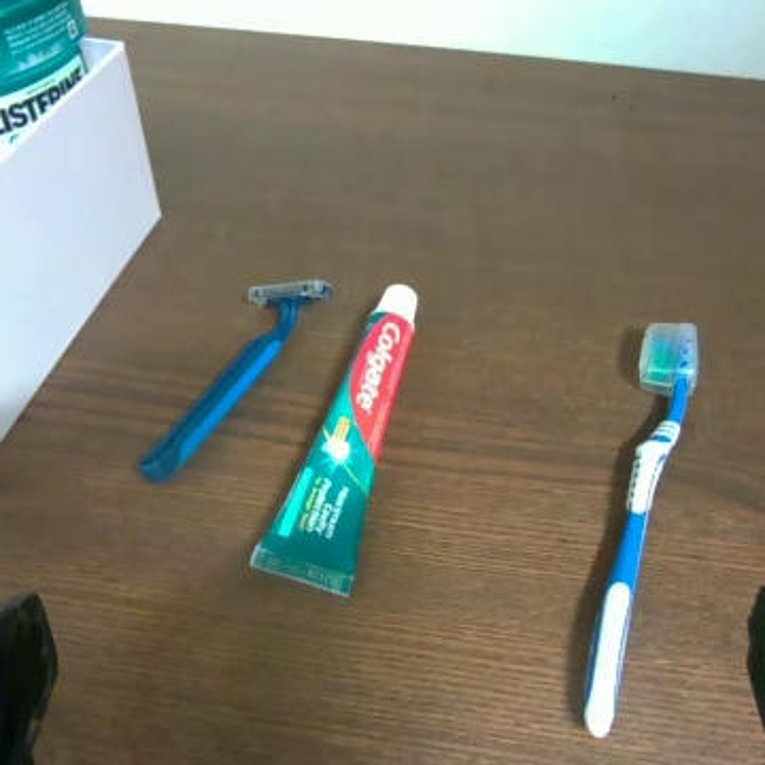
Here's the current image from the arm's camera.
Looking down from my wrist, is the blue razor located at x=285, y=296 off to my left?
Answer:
yes
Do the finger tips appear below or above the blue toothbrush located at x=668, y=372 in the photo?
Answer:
The finger tips appear below the blue toothbrush located at x=668, y=372 in the photo.
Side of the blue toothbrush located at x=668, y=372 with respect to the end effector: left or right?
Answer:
In this image, the blue toothbrush located at x=668, y=372 sits on the gripper's right.
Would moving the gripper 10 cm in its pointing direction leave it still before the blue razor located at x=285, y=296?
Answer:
yes
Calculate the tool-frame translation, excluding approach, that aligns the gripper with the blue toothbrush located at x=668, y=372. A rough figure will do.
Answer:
The in-plane displacement from the gripper axis to the blue toothbrush located at x=668, y=372 amounts to 12 cm to the right and 5 cm down.
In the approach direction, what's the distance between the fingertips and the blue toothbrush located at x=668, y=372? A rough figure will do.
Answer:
In the pointing direction, the distance still to close between the jaws and the blue toothbrush located at x=668, y=372 is 20 cm.
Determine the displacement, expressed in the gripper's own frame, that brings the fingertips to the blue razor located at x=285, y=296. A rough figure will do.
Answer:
The TCP reaches the blue razor located at x=285, y=296 after a tool-frame translation of 5 cm to the left, 3 cm down and 25 cm forward.
